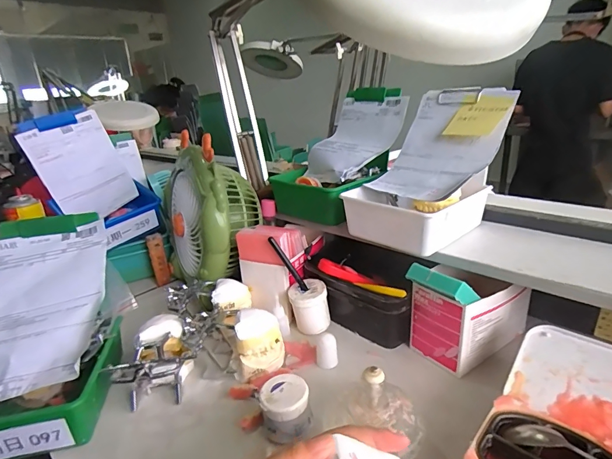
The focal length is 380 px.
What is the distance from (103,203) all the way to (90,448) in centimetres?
49.2

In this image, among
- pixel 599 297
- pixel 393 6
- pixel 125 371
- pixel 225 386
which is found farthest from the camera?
pixel 225 386

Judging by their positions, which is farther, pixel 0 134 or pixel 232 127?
pixel 0 134

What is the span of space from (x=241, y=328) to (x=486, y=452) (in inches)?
11.40

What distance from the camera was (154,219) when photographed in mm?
733

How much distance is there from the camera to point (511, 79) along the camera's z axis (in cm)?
179.8

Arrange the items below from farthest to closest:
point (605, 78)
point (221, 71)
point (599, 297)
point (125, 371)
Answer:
point (605, 78) > point (221, 71) > point (125, 371) > point (599, 297)

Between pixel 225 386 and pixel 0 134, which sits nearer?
pixel 225 386

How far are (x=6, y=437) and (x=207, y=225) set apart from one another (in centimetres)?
33.2

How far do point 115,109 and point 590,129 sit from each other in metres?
1.994

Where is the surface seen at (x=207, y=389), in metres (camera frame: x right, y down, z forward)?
(-0.124, 0.202, 0.484)

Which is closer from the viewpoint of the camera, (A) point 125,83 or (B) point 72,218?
(B) point 72,218

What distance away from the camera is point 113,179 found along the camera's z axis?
772 millimetres

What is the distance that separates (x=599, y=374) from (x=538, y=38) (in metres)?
1.741

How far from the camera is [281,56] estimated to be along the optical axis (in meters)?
1.164

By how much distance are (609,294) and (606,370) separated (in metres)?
0.076

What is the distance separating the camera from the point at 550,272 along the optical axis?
44.0cm

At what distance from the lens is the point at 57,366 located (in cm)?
43.4

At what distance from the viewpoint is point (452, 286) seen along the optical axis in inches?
17.22

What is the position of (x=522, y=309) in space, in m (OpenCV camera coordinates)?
(0.286, 0.106, 0.508)

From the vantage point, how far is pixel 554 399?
1.267 ft

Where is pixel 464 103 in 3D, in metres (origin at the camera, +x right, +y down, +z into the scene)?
(0.230, -0.183, 0.558)

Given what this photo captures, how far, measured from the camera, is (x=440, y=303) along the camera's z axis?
473mm
